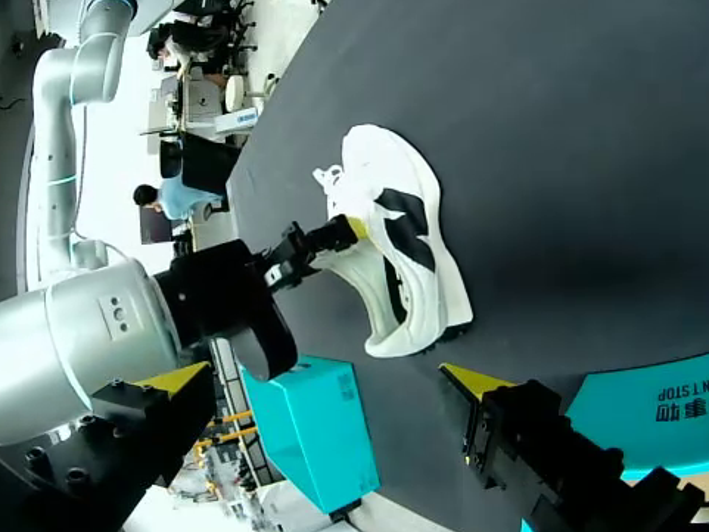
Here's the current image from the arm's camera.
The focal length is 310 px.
> Pixel (226,179) is how far from the shoe seen at (398,238)?
about 215.4cm
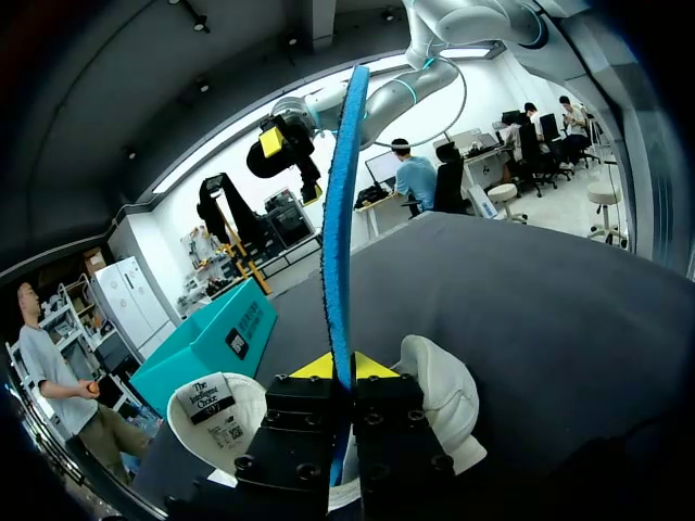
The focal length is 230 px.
> The insole seen at (339,206) is how far from pixel (438,389)?
about 10.7cm
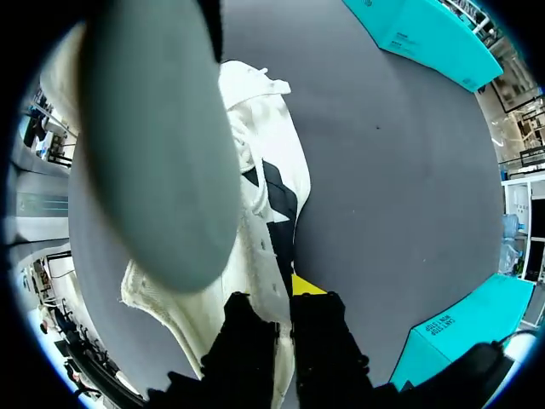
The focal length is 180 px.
> Pixel (342,136) is how far from pixel (404,260)?
about 14.8cm
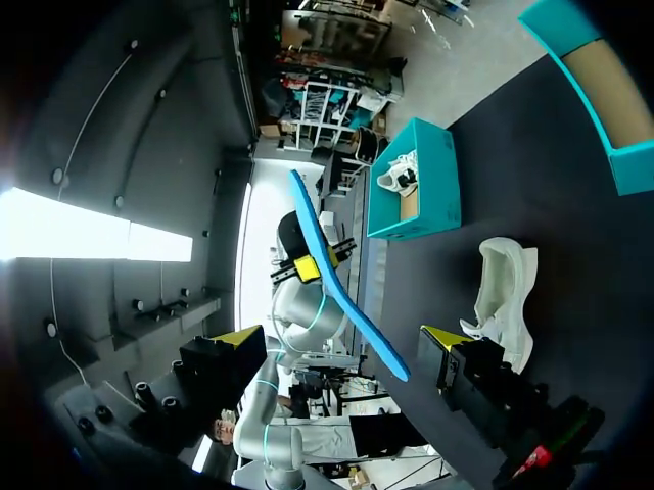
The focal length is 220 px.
> The insole seen at (342,296) is how far from the shoe seen at (506,291)?
about 32.8cm
